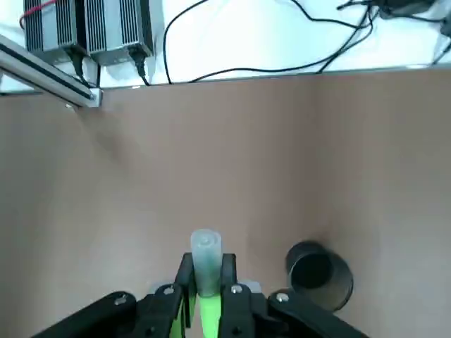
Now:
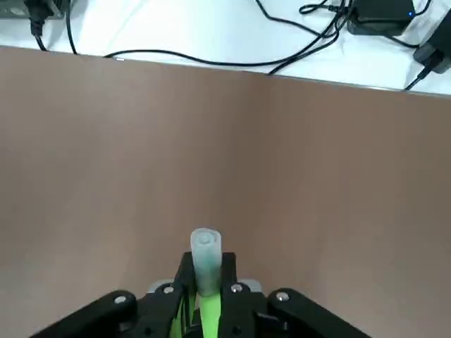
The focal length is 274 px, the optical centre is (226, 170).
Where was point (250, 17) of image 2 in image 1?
[296, 22]
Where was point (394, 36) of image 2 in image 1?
[423, 15]
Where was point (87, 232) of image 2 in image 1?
[219, 208]
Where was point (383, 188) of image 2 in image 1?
[416, 148]
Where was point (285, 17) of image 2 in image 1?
[324, 17]
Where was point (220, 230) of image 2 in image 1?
[304, 194]
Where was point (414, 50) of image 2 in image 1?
[441, 24]
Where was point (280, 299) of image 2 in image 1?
on the gripper
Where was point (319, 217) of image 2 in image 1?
[370, 176]
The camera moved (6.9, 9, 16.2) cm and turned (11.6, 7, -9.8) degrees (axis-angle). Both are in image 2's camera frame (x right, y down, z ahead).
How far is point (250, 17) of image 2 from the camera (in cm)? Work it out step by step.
Same point in image 1: (296, 22)
Lens distortion: small
Without the rotation = (296, 22) rotated by (-11.6, -7, 9.8) degrees = (274, 100)
Shift in y = 100 − 17 = 83 px
Pixels from centre = 100 − 170 = -70 px
Depth = (focal length × move down − pixels from centre × move ahead) ÷ shift = (274 × 9 − (-70) × 16.2) ÷ 83 = (2466 − (-1134)) ÷ 83 = 3600 ÷ 83 = 43.4 cm
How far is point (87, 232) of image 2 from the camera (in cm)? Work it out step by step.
Same point in image 1: (219, 208)
Lens distortion: small
Without the rotation = (219, 208) rotated by (-11.6, -7, 9.8) degrees = (172, 263)
Shift in x = 172 − 87 = 85 px
Pixels from centre = 172 − 226 = -54 px
Depth = (focal length × move right − pixels from centre × move ahead) ÷ shift = (274 × 6.9 − (-54) × 16.2) ÷ 85 = (1890.6 − (-874.8)) ÷ 85 = 2765.4 ÷ 85 = 32.5 cm
